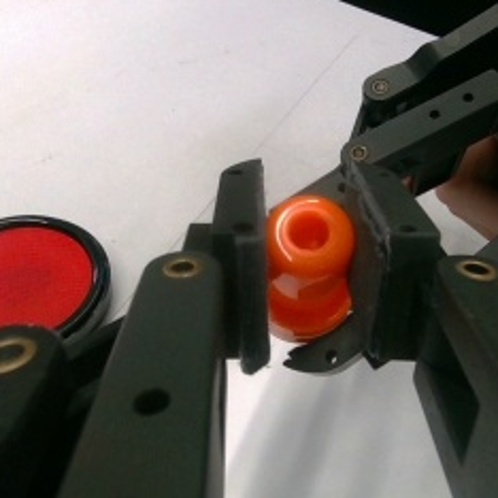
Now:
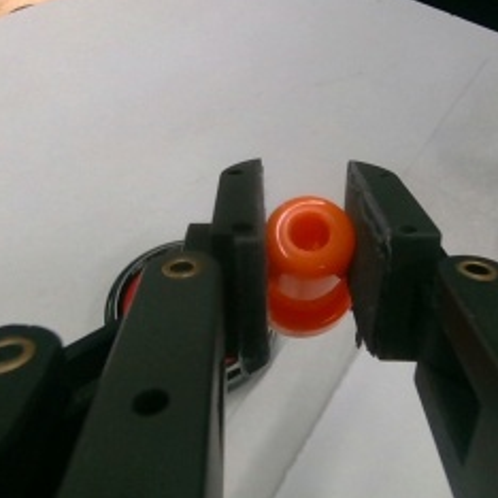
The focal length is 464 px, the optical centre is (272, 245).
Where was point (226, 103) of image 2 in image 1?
[83, 84]
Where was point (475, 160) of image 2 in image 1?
[333, 129]
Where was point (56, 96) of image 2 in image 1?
out of view
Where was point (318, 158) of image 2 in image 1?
[174, 134]
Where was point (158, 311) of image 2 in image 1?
on the gripper
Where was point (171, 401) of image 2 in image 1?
on the gripper
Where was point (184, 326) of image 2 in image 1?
on the gripper
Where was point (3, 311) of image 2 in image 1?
out of view
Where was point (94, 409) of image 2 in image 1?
on the gripper
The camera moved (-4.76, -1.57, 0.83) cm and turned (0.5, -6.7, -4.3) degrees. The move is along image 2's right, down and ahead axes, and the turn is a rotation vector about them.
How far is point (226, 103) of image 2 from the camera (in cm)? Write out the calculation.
Match in image 1: (83, 84)
Lens distortion: small
Without the rotation = (83, 84) rotated by (-0.5, 6.7, 4.3) degrees = (156, 83)
Parallax in x = 156 - 226 = -70 px
Pixels from centre = 156 - 272 = -116 px
Depth = (focal length · move right - pixels from centre · move ahead) / parallax = (464 · (-4.76) - (-116) · 0.83) / (-70) = (-2208.64 - (-96.28)) / (-70) = -2112.36 / (-70) = 30.2 cm
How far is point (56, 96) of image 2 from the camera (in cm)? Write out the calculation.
Match in image 1: out of view, so can't triangulate
Depth by eye ≈ 27.4 cm
